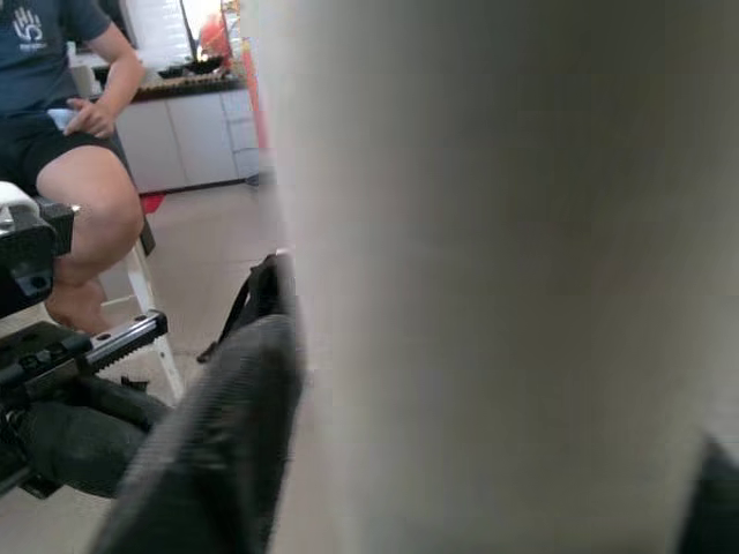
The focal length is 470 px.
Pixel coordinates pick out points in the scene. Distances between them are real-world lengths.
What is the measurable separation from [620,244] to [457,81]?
25mm

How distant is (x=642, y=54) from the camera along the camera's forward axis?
4.6 cm

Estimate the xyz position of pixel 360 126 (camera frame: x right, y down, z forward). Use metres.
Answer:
(-0.001, -0.016, 0.051)

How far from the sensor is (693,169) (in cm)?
5.1

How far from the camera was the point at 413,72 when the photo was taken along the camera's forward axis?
1.88 inches

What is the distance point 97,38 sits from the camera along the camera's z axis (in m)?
1.076

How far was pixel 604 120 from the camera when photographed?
0.157ft

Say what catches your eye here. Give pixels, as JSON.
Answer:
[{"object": "person", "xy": [71, 139]}, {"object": "leg", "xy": [497, 278]}]

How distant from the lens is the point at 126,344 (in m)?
0.221

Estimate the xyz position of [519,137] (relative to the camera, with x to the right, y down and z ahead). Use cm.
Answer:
(1.5, -1.4, 4.8)

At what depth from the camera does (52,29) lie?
3.293 feet

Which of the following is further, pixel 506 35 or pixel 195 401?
pixel 195 401

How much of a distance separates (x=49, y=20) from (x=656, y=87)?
129.7 cm

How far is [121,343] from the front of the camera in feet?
0.721
